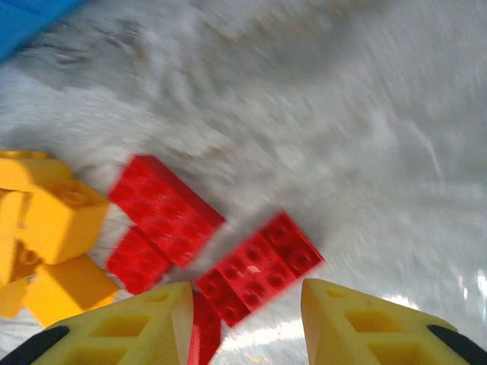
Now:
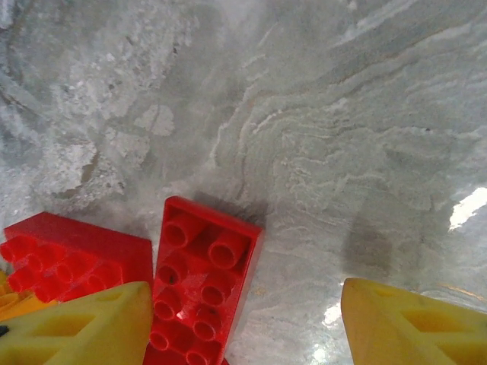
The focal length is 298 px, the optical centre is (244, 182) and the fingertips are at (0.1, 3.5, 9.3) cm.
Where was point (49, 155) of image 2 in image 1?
[190, 124]
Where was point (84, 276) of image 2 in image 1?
[182, 216]
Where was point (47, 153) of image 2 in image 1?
[190, 122]
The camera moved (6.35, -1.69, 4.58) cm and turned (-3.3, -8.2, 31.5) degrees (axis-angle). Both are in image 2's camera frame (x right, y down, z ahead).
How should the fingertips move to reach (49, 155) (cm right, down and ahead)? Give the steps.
Same point in image 1: (190, 124)
Lens distortion: small
Corrected for the turn = (190, 124) rotated by (3.3, 8.2, -31.5) degrees = (204, 133)
Parallax in x = 204 - 49 = 155 px
Pixels from centre = 204 - 244 = -40 px
Depth = (focal length × move right - pixels from centre × move ahead) / parallax = (298 × 6.35 - (-40) × 4.58) / 155 = (1892.3 - (-183.2)) / 155 = 2075.5 / 155 = 13.4 cm
Right of the camera = (x - centre x) × depth / focal length = (49 - 244) × 13.4 / 298 = -8.8 cm
Down from the camera = (y - centre y) × depth / focal length = (155 - 182) × 13.4 / 298 = -1.2 cm
Offset = (right, down, depth) - fingertips = (-8.8, -1.2, 13.4) - (0.1, 3.5, 9.3) = (-8.9, -4.7, 4.1) cm
Between the fingers? no
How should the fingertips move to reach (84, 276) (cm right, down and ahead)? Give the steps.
Same point in image 1: (182, 216)
Lens distortion: small
Corrected for the turn = (182, 216) rotated by (3.3, 8.2, -31.5) degrees = (245, 215)
Parallax in x = 245 - 84 = 161 px
Pixels from centre = 245 - 244 = 1 px
Depth = (focal length × move right - pixels from centre × move ahead) / parallax = (298 × 6.35 - 1 × 4.58) / 161 = (1892.3 - 4.58) / 161 = 1887.72 / 161 = 11.7 cm
Right of the camera = (x - centre x) × depth / focal length = (84 - 244) × 11.7 / 298 = -6.3 cm
Down from the camera = (y - centre y) × depth / focal length = (276 - 182) × 11.7 / 298 = 3.7 cm
Offset = (right, down, depth) - fingertips = (-6.3, 3.7, 11.7) - (0.1, 3.5, 9.3) = (-6.4, 0.2, 2.4) cm
Between the fingers? no
